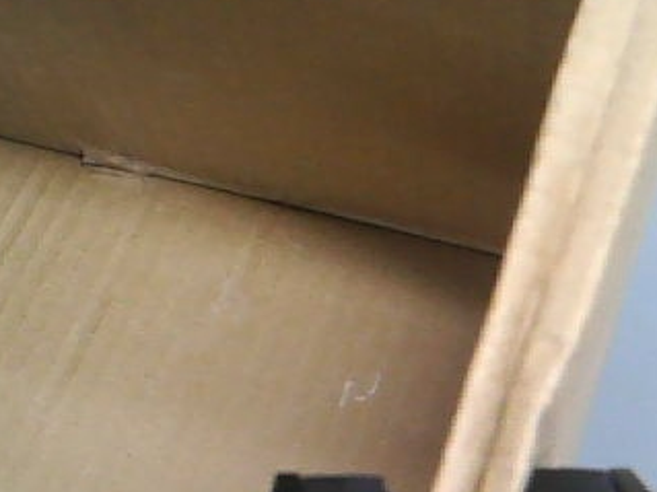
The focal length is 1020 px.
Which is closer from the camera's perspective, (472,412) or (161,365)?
(472,412)

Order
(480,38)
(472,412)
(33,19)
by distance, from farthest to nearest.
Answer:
1. (33,19)
2. (480,38)
3. (472,412)

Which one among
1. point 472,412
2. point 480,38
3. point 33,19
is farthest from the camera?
point 33,19

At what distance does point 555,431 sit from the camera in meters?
0.11

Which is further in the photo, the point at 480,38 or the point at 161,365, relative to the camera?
the point at 161,365

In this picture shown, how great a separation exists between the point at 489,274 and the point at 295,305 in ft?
0.21

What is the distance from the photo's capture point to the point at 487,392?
0.10 m

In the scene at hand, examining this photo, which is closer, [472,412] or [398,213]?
[472,412]

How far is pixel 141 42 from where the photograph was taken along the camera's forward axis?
0.945ft

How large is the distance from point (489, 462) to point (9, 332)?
0.27 m

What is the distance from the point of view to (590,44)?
10.3 centimetres

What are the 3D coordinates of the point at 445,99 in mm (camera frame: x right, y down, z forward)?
(30, -38, 264)

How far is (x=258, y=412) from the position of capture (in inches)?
12.49

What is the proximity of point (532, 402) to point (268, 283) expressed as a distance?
0.24 metres

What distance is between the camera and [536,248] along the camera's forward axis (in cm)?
9.8

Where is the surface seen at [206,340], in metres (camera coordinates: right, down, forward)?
(-0.038, 0.030, 0.330)

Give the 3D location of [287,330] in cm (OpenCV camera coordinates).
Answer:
(-1.3, 2.7, 32.8)

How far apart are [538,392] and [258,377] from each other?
0.23 metres

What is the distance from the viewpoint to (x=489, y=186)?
0.29m

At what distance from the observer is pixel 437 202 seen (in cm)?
31.0

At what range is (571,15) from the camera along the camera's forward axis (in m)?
0.21

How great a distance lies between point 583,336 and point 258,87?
203mm
